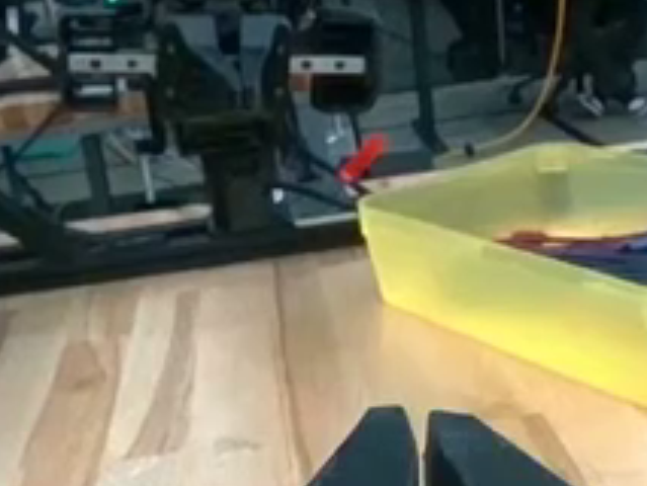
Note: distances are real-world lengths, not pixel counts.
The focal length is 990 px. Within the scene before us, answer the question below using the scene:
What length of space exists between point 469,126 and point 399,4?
633 mm

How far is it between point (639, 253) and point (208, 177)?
1.053 ft

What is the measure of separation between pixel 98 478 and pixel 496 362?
0.220 metres

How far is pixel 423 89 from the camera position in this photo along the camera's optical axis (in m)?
4.579

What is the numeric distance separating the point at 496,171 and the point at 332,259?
5.38 inches

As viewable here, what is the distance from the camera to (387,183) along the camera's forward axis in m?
0.833

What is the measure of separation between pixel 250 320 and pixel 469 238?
0.171 meters

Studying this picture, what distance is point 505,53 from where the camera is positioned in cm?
468.6

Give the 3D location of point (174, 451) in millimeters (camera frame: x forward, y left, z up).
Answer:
(492, 74, -104)

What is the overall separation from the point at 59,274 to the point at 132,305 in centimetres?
8.2

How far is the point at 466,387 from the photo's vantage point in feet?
1.703

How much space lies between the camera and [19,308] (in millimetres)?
728

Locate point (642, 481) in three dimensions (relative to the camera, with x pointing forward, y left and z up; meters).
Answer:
(0.417, -0.137, -0.102)

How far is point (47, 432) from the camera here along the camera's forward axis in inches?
20.76

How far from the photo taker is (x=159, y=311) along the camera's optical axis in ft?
2.252

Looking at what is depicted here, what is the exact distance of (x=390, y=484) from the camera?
8.5 cm

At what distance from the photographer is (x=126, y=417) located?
53.6cm

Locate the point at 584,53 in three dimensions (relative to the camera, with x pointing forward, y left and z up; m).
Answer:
(4.656, -1.223, 0.884)
